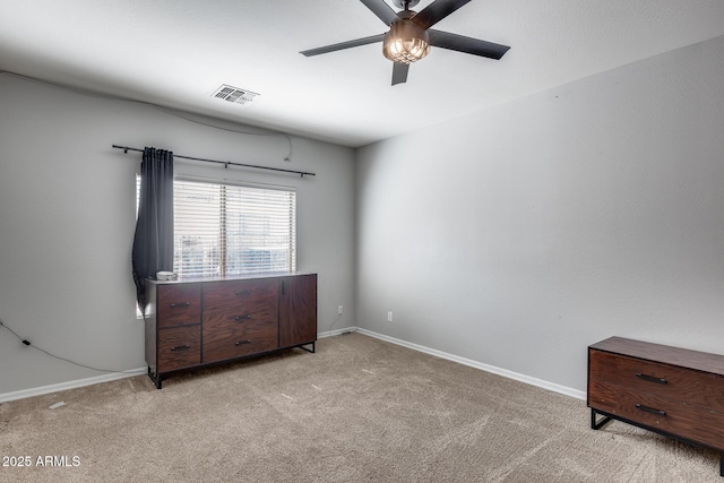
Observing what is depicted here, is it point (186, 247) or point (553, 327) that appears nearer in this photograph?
point (553, 327)

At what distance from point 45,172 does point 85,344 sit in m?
1.49

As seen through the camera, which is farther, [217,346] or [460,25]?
[217,346]

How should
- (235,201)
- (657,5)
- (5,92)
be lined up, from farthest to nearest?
1. (235,201)
2. (5,92)
3. (657,5)

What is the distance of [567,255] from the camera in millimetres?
3018

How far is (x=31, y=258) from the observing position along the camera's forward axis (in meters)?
2.94

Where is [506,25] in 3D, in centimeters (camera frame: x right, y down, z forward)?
(86, -129, 218)

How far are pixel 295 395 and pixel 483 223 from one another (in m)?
2.35

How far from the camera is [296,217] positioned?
4.57 meters

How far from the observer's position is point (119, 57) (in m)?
2.57

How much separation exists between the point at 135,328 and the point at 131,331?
0.04 meters

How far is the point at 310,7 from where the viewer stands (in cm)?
203

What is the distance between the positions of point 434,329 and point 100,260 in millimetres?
3347

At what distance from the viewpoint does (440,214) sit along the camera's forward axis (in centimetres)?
402

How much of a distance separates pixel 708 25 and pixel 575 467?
8.89 feet

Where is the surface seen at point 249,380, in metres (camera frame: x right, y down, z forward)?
(-1.00, 1.24, 3.25)

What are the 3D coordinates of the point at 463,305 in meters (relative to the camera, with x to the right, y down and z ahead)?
(1.05, 0.67, 3.79)

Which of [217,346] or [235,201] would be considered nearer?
[217,346]

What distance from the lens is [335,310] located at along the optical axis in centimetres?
492

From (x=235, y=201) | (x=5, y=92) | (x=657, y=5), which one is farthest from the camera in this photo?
(x=235, y=201)

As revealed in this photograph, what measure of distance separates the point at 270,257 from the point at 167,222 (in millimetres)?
1237

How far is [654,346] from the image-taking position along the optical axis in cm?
246

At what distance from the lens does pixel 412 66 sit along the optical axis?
2693 millimetres
